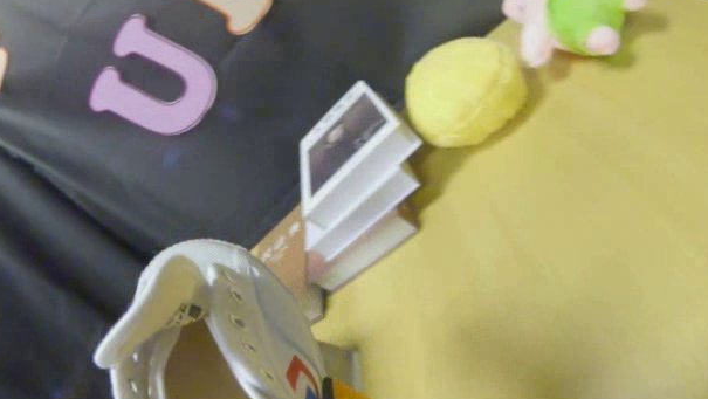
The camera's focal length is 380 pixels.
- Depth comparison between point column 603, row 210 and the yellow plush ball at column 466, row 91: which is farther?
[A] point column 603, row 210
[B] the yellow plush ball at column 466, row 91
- [B] the yellow plush ball at column 466, row 91
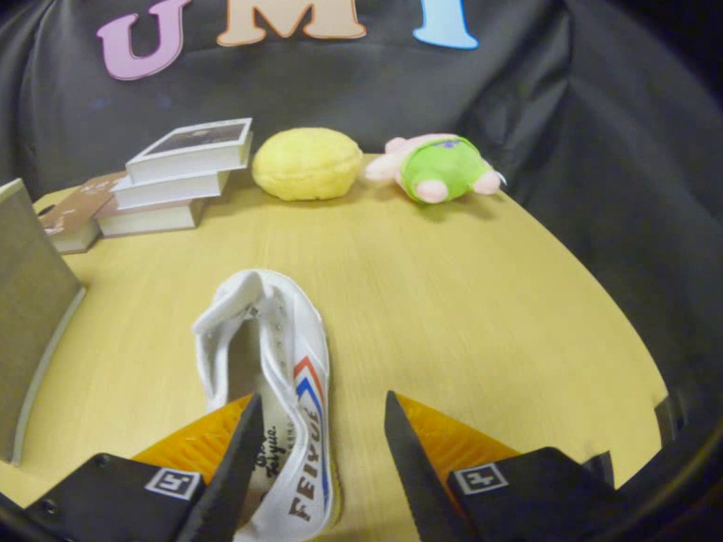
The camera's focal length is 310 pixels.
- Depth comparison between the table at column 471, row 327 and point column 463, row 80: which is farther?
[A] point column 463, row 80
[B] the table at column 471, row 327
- [A] point column 463, row 80
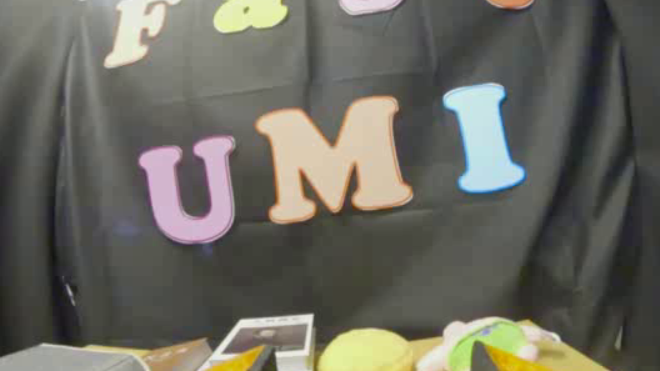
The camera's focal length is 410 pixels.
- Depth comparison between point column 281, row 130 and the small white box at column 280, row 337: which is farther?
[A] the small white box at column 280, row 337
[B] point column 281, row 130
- [B] point column 281, row 130
